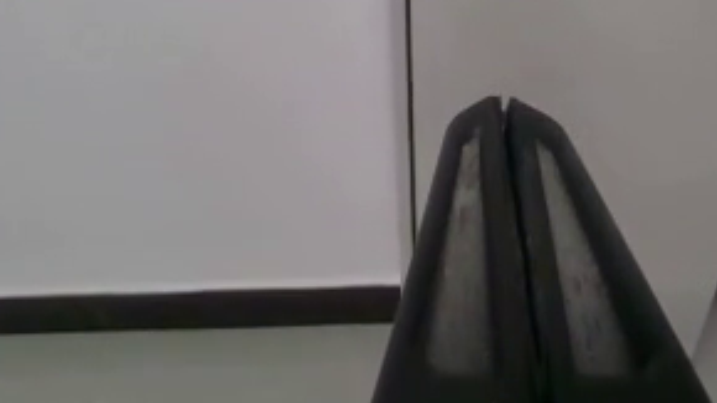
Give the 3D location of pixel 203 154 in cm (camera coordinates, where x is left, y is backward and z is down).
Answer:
(15.5, -84.0, -4.9)

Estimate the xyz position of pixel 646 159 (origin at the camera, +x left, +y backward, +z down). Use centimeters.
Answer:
(-18.2, -49.9, -2.7)

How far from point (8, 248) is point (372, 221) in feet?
1.32

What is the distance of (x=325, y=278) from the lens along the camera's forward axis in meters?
0.96

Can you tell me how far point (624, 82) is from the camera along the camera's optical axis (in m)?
0.46

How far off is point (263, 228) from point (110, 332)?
0.846 ft

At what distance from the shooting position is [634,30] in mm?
432

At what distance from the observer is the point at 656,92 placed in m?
0.46

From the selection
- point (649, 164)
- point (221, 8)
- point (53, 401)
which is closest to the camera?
point (649, 164)

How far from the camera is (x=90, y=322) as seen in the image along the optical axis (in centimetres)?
100.8

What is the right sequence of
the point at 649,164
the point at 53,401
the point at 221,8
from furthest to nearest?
the point at 53,401 → the point at 221,8 → the point at 649,164

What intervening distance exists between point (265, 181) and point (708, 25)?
528mm

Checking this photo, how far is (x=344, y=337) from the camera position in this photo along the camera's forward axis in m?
0.99

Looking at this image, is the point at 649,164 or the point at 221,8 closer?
the point at 649,164

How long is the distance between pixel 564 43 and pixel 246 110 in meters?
0.43

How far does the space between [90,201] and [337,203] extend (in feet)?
0.85

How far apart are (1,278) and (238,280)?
26.8 cm

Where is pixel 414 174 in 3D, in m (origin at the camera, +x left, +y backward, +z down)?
(-0.035, -0.499, -0.017)

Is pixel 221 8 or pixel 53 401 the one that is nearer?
pixel 221 8

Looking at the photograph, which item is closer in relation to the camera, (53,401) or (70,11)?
(70,11)

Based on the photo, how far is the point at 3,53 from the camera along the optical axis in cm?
76.3

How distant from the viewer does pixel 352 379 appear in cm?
95.7

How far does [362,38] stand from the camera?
74.1cm
